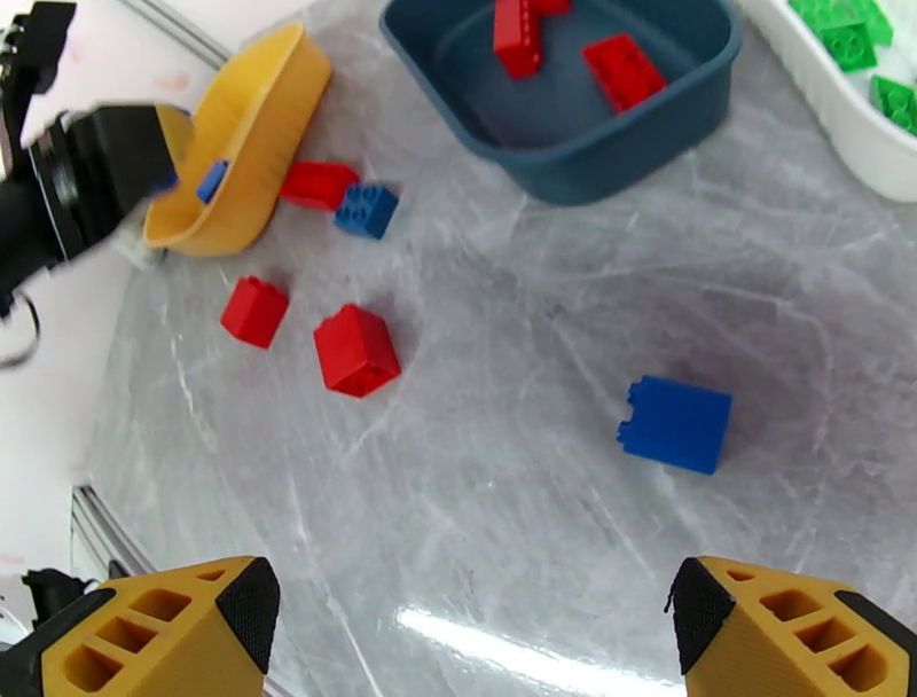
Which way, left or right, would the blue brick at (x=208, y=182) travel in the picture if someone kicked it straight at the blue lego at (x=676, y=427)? Right.
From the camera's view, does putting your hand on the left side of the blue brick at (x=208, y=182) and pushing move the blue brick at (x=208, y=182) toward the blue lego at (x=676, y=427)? Yes.
